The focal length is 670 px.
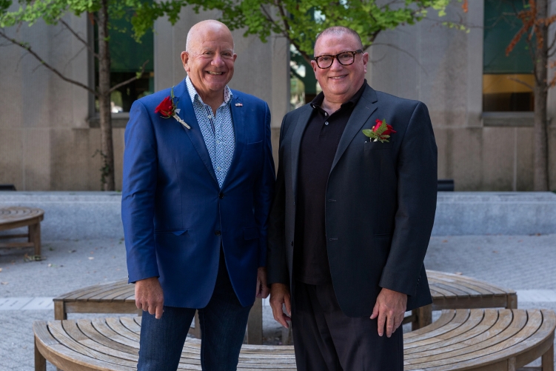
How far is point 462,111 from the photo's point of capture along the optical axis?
14.5 meters

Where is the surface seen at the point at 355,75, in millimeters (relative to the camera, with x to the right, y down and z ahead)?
(334, -471, 2858)

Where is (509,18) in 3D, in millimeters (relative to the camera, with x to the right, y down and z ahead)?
(5148, -3700, 14773)

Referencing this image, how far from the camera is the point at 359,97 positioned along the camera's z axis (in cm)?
288

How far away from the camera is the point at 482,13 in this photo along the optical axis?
14.1 metres

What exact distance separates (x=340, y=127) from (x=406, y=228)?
1.70 feet

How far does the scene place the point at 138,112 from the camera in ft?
9.54

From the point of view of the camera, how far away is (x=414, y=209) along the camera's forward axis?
106 inches

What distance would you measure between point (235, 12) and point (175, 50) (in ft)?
12.4

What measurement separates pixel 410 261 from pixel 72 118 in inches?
521

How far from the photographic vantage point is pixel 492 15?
14906 mm

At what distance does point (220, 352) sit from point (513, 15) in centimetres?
1330

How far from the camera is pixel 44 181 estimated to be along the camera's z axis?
1480 centimetres

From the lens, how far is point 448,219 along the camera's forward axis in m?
10.9

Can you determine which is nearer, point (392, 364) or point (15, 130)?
point (392, 364)

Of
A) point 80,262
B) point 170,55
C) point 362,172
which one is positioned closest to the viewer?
point 362,172

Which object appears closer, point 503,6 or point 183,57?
point 183,57

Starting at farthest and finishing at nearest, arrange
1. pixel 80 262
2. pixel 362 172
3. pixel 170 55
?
pixel 170 55
pixel 80 262
pixel 362 172

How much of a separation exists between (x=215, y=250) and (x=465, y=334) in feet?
6.56

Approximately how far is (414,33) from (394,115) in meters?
12.1

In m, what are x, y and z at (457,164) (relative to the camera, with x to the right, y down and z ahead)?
(3.92, -0.47, 14.54)

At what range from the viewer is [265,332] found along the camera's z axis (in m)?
5.91
